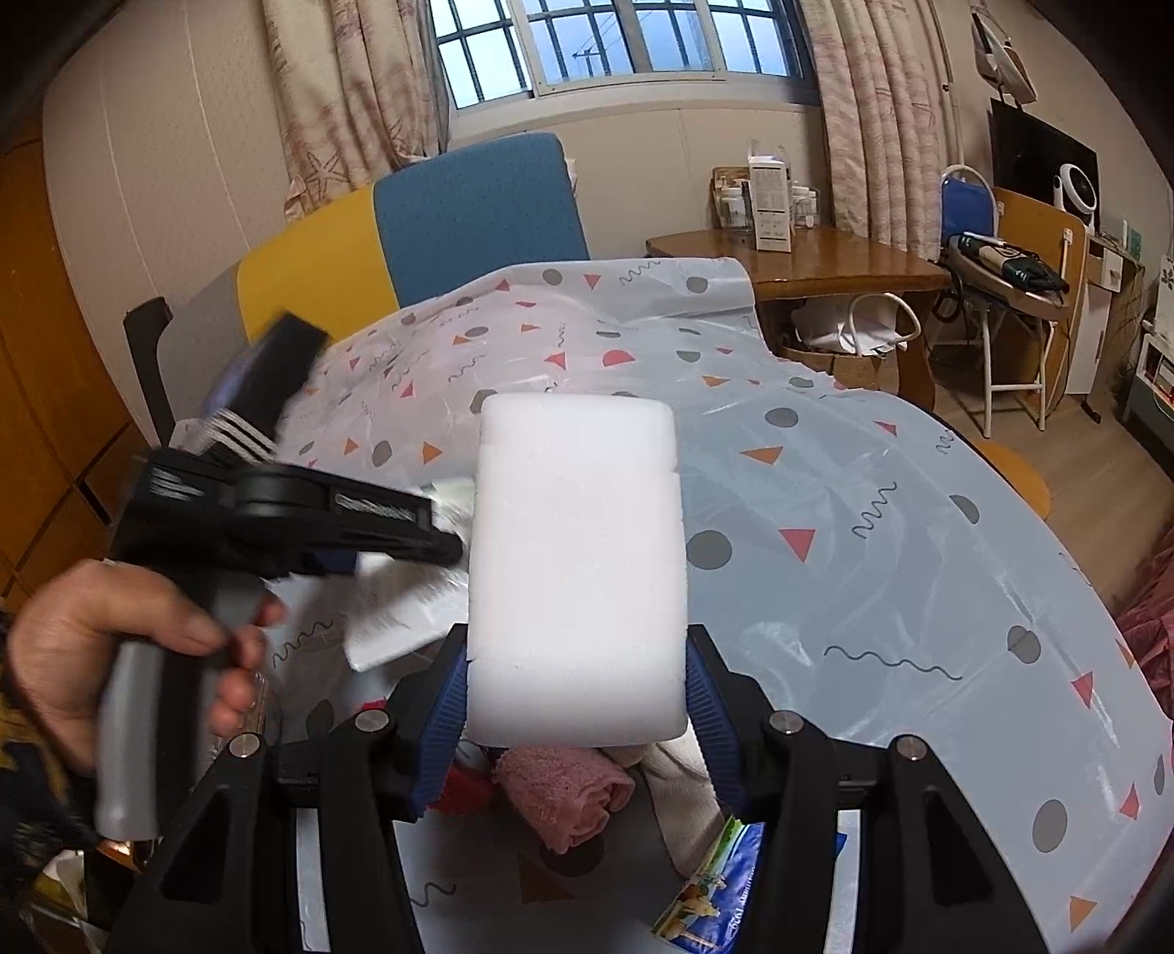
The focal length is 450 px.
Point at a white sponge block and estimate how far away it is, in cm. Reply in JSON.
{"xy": [577, 558], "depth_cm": 11.5}
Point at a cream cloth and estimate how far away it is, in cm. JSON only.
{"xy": [683, 793], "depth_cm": 17.4}
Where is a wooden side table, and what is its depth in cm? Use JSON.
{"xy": [808, 265], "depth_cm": 63.7}
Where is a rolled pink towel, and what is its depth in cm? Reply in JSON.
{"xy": [566, 797], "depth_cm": 16.0}
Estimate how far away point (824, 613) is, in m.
0.233
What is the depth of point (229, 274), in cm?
70.8
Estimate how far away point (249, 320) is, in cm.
74.3
